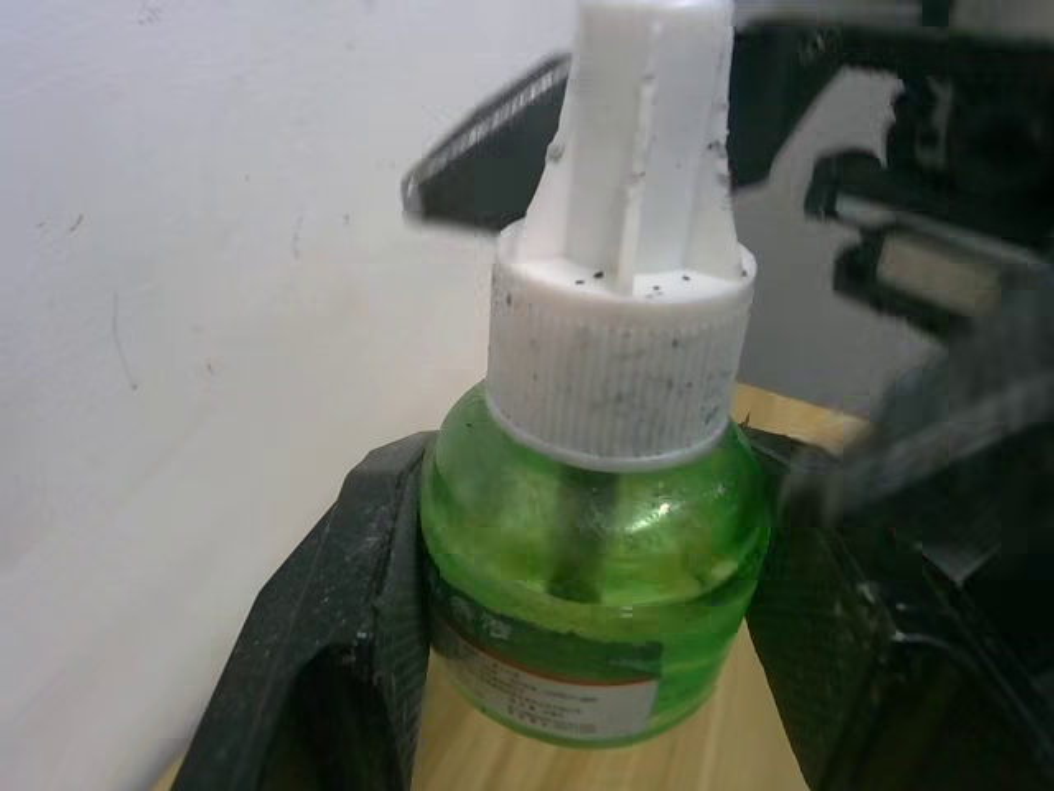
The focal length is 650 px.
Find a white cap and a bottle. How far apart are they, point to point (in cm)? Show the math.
White cap: at (623, 272), depth ≈ 5.8 cm
Bottle: at (598, 510), depth ≈ 6.2 cm
Difference across the image ≈ 2.2 cm
Depth difference = 6.2 - 5.8 = 0.4 cm
Straight-line distance = √(difference across the image² + depth difference²) = √(2.2² + 0.4²) = 2.2 cm
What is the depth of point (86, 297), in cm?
22.3
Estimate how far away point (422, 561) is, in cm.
7.2
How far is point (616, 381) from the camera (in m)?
0.059
